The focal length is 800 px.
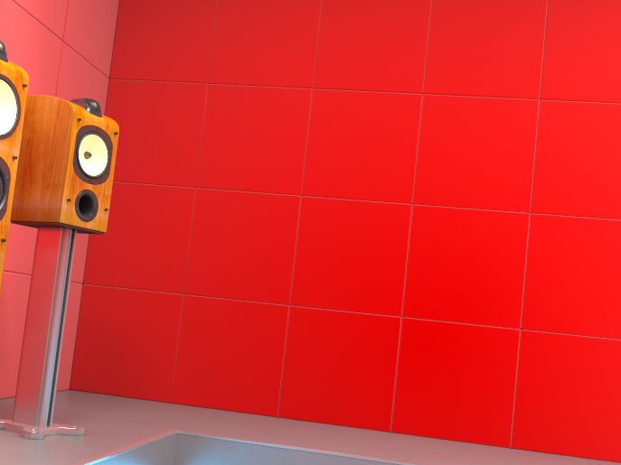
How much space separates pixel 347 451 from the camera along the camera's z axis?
275 centimetres

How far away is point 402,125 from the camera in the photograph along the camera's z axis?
3.62m

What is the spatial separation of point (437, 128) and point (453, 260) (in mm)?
591

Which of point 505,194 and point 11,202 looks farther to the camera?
point 505,194

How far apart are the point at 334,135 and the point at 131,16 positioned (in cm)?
117

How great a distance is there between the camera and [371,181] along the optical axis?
361cm

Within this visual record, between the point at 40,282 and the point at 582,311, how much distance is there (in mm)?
2197

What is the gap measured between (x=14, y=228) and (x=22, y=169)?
69 centimetres

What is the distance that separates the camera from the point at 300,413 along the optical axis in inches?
138

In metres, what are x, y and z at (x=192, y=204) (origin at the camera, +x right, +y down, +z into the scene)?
(-0.55, -0.13, 3.72)

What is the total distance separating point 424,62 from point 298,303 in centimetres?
122

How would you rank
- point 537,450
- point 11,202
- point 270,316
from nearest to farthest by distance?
point 11,202 < point 537,450 < point 270,316

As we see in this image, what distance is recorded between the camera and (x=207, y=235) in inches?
145

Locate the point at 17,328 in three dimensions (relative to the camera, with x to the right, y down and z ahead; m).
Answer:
(-1.18, 0.39, 3.17)

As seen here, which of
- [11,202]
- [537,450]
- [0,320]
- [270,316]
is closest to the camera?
[11,202]

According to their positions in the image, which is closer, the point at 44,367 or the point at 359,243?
the point at 44,367

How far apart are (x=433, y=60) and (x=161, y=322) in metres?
1.71

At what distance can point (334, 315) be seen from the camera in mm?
3551

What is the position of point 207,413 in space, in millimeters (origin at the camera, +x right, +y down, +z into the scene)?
(-442, 775, 3399)

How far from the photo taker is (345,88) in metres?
3.68

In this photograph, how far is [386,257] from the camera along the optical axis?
11.6 ft

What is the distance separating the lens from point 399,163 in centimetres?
360
